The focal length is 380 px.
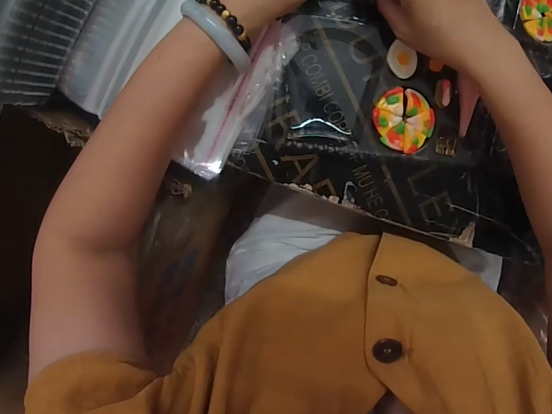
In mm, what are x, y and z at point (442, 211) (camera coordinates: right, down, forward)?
(163, 8, 349)

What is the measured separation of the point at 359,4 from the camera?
30.5cm

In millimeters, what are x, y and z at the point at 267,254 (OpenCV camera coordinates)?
(-11, 60, 484)

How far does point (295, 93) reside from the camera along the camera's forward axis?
326 millimetres

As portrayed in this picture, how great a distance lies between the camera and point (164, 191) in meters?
0.324

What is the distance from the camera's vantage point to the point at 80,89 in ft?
1.086

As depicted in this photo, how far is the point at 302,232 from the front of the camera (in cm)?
46.3

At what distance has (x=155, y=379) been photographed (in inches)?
8.03

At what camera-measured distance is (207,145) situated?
33.8 centimetres

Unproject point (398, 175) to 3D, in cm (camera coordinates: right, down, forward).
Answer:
(11.4, -2.8, 34.2)

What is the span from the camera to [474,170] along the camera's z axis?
334mm

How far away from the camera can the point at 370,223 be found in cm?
43.3

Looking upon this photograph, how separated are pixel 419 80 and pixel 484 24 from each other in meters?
0.089
